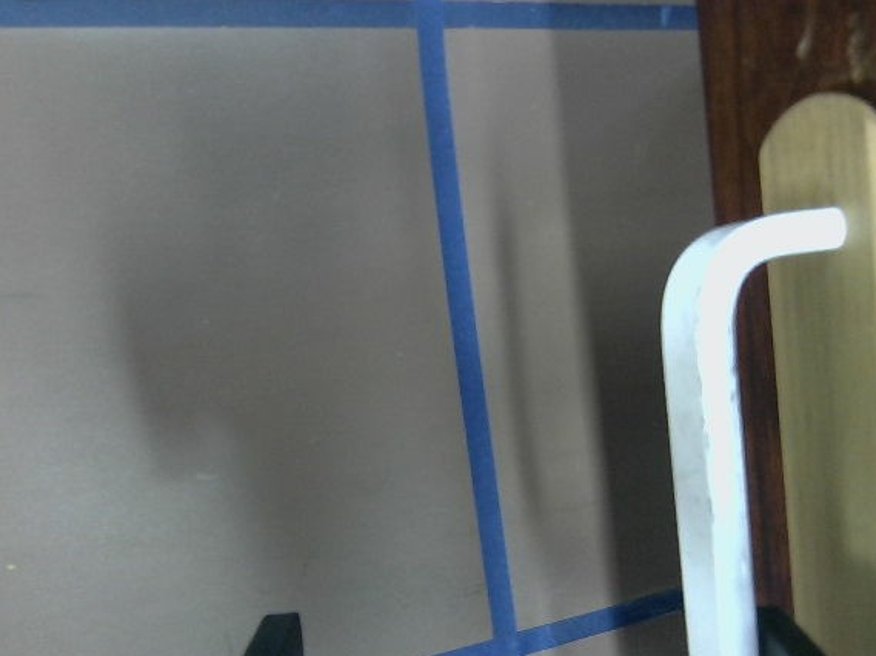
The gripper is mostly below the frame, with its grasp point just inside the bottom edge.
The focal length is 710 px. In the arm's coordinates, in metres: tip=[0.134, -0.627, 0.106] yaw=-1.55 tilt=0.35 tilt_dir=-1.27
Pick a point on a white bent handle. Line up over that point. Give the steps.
White bent handle: pixel (707, 277)
Going straight down, the gripper lands at: (398, 521)
Gap right in the image ≈ 0.025 m
Gap up in the image ≈ 0.075 m
Image right, in the arm's axes = (cos(yaw), sin(yaw)) = (cos(-1.55), sin(-1.55)) = (0.021, -1.000)
Image up, in the arm's axes = (-sin(yaw), cos(yaw)) = (1.000, 0.021)
Move = gap right * image right + gap up * image up = 0.025 * (0.021, -1.000) + 0.075 * (1.000, 0.021) = (0.076, -0.023) m
Target = tip + move = (0.134, -0.627) + (0.076, -0.023) = (0.210, -0.650) m
Distance to move = sqrt(0.076^2 + (-0.023)^2) = 0.079 m
Already lined up (within 0.02 m)? 0.079 >= 0.02, so no
